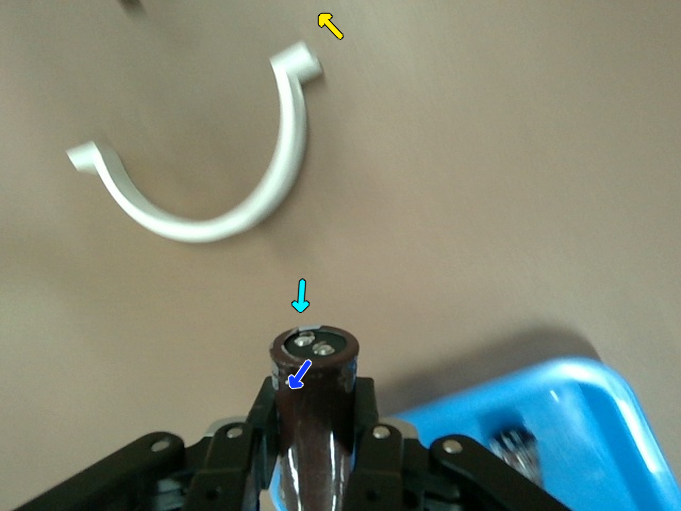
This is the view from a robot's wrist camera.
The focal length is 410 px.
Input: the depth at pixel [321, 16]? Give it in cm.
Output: 27.5 centimetres
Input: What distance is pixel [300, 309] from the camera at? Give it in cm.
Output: 31.5 centimetres
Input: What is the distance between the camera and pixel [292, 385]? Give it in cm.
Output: 13.0 centimetres
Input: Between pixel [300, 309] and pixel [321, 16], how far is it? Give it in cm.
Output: 20.6 centimetres
